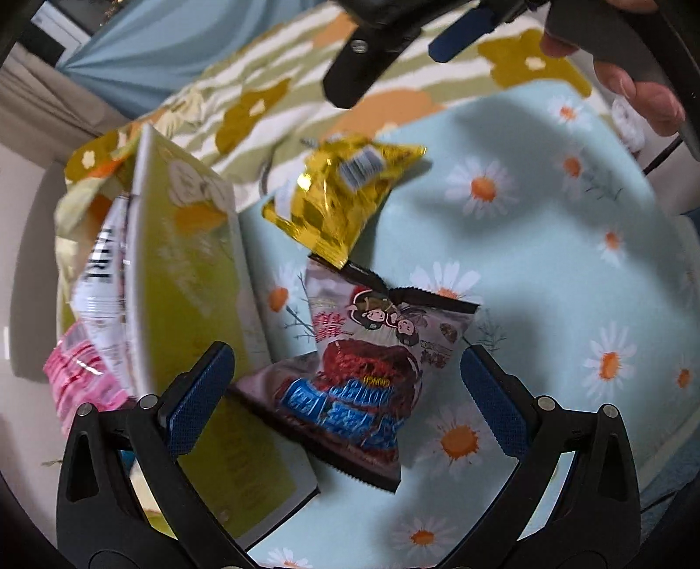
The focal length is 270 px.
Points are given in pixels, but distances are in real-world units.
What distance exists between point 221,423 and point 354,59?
0.583 ft

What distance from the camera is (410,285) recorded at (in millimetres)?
193

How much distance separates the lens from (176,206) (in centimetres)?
15.7

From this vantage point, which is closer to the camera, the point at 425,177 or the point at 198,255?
the point at 198,255

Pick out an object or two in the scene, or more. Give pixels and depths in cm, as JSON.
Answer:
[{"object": "daisy cloth", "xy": [546, 244], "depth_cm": 16.5}, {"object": "foil packet", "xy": [345, 197], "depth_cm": 18.5}, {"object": "cartoon packet", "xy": [372, 372], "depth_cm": 12.7}]

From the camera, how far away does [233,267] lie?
0.674ft

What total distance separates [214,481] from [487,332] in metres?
0.192

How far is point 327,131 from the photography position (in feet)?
1.594

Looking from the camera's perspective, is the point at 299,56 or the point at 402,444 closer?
the point at 402,444

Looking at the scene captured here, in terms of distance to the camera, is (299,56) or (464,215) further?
(299,56)

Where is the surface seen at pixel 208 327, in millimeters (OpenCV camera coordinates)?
(-85, 35, 147)

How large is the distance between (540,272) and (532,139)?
5.01 inches

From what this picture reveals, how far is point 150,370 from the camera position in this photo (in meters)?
0.093

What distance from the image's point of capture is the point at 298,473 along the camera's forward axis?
0.513 ft

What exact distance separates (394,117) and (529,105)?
0.294 m

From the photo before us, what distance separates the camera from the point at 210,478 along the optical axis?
90 mm

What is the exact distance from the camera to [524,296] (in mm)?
164

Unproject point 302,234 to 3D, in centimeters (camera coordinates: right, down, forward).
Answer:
(-3.1, -2.5, 18.5)
